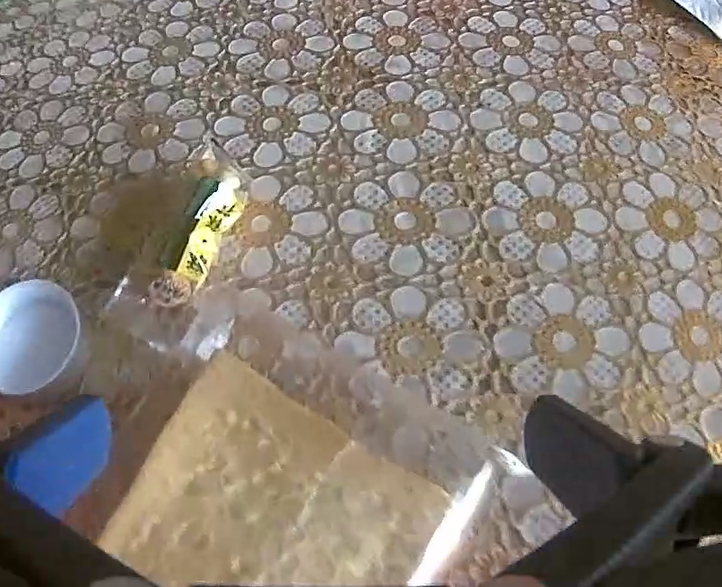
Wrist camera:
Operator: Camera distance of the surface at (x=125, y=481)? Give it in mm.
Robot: around 184 millimeters
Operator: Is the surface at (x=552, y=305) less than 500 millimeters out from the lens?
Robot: yes
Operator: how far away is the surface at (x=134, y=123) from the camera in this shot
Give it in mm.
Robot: around 250 millimeters
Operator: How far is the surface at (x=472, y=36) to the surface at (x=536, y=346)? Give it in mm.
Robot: around 141 millimeters
